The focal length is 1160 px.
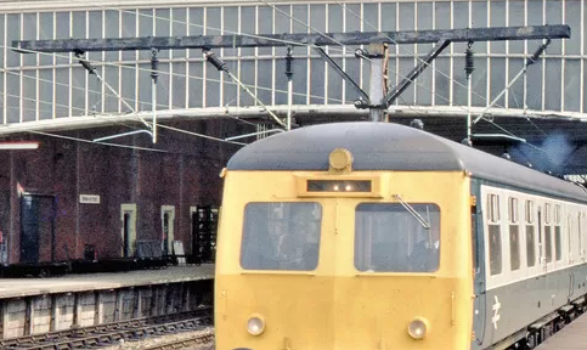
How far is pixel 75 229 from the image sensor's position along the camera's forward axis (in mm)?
41694

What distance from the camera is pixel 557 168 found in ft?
160

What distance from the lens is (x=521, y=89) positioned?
32.7 metres

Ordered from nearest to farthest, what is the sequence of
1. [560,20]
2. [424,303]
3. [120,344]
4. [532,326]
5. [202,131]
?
[424,303]
[532,326]
[120,344]
[560,20]
[202,131]

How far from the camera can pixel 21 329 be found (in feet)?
81.7

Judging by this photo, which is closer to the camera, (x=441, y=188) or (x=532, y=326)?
(x=441, y=188)

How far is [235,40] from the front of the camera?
73.4 ft

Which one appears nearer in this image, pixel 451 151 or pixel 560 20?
pixel 451 151

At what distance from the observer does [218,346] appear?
10.3 meters

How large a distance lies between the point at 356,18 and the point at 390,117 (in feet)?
12.0

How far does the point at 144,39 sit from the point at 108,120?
1023 centimetres

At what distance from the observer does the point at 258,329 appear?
10133 mm

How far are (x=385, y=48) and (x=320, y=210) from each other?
10073mm

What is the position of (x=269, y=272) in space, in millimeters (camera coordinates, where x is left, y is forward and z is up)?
(216, 10246, -868)

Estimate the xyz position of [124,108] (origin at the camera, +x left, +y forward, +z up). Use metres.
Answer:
(5.00, 34.45, 1.96)

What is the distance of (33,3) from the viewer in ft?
115

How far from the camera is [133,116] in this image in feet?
102

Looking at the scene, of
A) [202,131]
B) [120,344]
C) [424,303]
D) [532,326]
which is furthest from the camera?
[202,131]

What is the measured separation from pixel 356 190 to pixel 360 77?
850 inches

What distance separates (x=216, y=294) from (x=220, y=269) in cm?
27

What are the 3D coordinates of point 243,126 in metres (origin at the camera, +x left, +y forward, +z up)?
(1.81, 42.17, 1.74)

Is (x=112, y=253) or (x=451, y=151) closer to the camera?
(x=451, y=151)

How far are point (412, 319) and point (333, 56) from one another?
23.7m
